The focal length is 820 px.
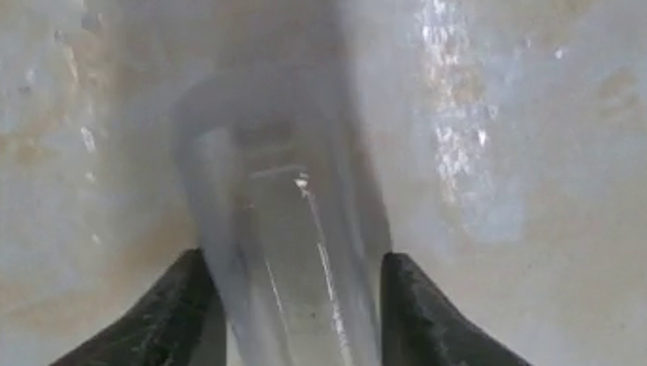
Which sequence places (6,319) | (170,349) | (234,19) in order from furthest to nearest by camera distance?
(6,319), (234,19), (170,349)

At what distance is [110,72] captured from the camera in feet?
0.443

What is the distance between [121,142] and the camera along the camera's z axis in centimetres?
14.0

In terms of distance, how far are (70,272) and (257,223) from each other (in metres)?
0.036

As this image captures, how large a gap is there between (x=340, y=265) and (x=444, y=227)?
0.021m

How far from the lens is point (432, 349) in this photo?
10.0 centimetres

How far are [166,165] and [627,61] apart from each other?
83 millimetres

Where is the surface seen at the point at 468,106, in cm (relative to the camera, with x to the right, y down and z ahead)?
(2.6, -1.4, 14.3)

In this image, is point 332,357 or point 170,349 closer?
point 170,349

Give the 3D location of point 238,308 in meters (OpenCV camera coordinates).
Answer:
(-0.016, 0.024, 0.157)

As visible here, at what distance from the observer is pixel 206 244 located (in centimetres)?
15.0

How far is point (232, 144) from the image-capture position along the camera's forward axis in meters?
0.142

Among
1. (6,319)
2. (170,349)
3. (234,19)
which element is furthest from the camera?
(6,319)

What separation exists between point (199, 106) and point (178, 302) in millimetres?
40

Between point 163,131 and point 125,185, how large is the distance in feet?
0.041

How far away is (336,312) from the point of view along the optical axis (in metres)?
0.159

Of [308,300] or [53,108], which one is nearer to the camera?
[53,108]

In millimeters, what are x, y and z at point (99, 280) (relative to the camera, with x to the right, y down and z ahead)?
(-42, 18, 152)

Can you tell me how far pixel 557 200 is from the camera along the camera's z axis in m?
0.153

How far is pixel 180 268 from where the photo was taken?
131mm

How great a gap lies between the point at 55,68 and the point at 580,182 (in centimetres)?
9.6

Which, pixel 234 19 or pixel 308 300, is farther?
pixel 308 300

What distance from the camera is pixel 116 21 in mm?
132
